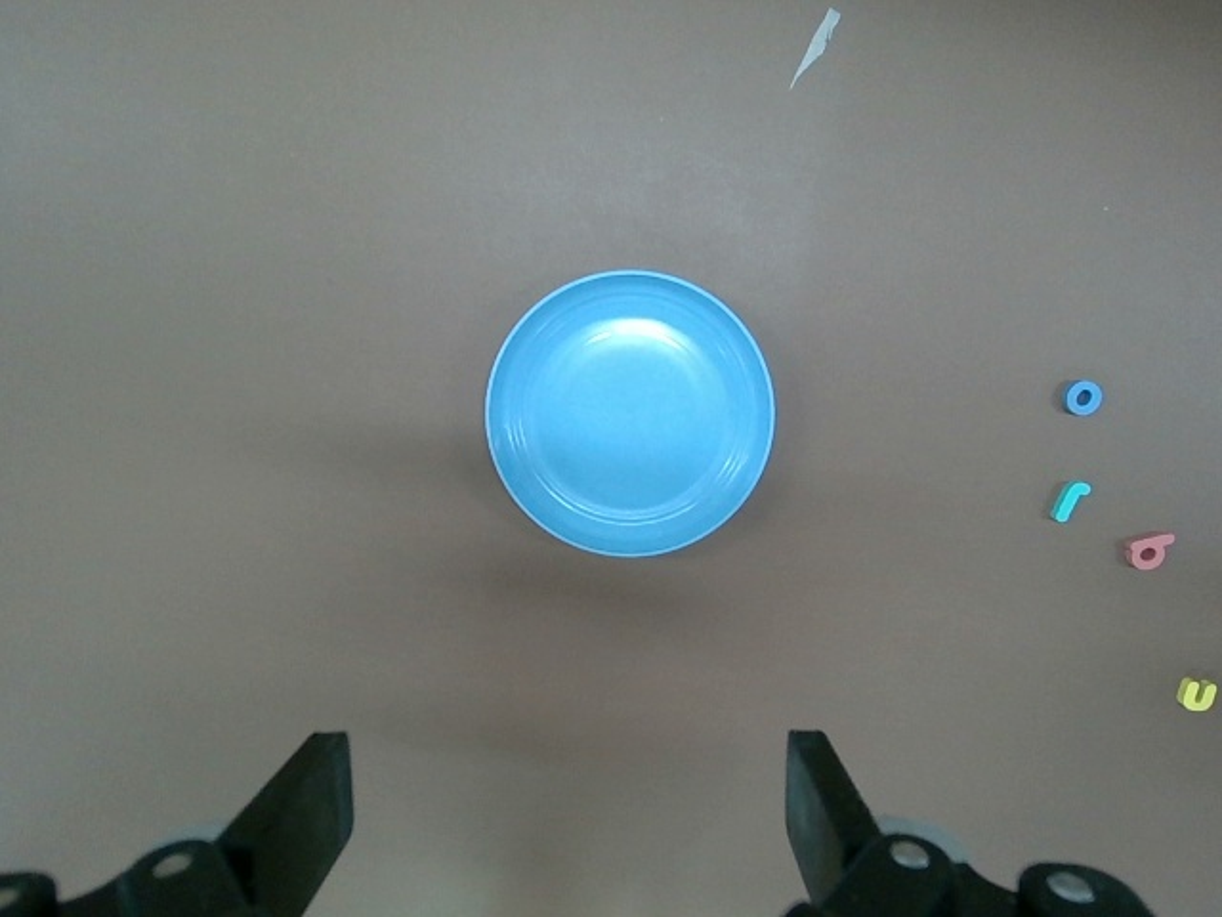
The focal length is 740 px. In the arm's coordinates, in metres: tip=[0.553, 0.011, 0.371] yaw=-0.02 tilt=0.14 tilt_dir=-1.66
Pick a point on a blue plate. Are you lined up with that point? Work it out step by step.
Blue plate: pixel (631, 413)
Going straight down, the gripper lands at: (607, 434)
Error right in the picture ~ 0.017 m
Error up in the picture ~ 0.014 m
Picture right, in the arm's axes = (cos(yaw), sin(yaw)) = (cos(-0.02), sin(-0.02)) = (1.000, -0.020)
Picture up, in the arm's axes = (-sin(yaw), cos(yaw)) = (0.020, 1.000)
Move = error right * picture right + error up * picture up = 0.017 * (1.000, -0.020) + 0.014 * (0.020, 1.000) = (0.017, 0.014) m
Target = tip + move = (0.553, 0.011) + (0.017, 0.014) = (0.570, 0.025) m
Length of the move = sqrt(0.017**2 + 0.014**2) = 0.022 m
Lined up (within 0.02 m)? 0.022 >= 0.02, so no
